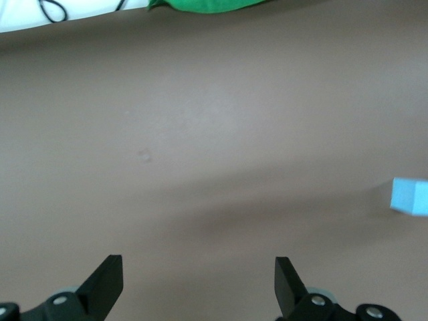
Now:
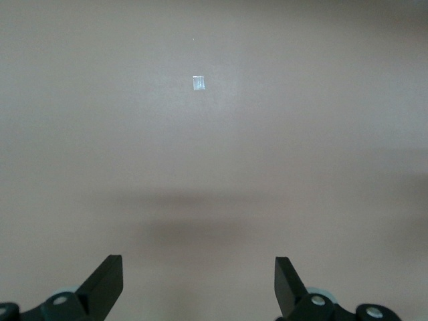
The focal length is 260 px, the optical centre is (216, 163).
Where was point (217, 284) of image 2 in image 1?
out of view
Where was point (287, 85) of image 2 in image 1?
[245, 138]
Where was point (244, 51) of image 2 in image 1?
[186, 115]
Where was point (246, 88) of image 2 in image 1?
[199, 154]
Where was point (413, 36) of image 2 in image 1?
[378, 45]
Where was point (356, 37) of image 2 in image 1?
[311, 64]
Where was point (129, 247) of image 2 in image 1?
out of view
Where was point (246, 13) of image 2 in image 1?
[178, 74]
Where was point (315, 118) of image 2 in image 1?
[288, 166]
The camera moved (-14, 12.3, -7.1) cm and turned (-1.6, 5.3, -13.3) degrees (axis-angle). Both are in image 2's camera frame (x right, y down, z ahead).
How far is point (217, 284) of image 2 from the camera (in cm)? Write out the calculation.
Match in image 1: out of view, so can't triangulate
Depth by eye ≈ 64.1 cm
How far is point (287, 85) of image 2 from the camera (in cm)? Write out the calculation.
Match in image 1: (245, 138)
Lens distortion: small
Without the rotation = (245, 138) rotated by (1.6, -5.3, 13.3) degrees = (227, 135)
Parallax in x = 227 − 287 = -60 px
Pixels from centre = 227 − 216 = 11 px
Depth = (focal length × move right − pixels from centre × move ahead) ÷ parallax = (260 × (-14) − 11 × (-7.1)) ÷ (-60) = (-3640 − (-78.1)) ÷ (-60) = -3561.9 ÷ (-60) = 59.4 cm
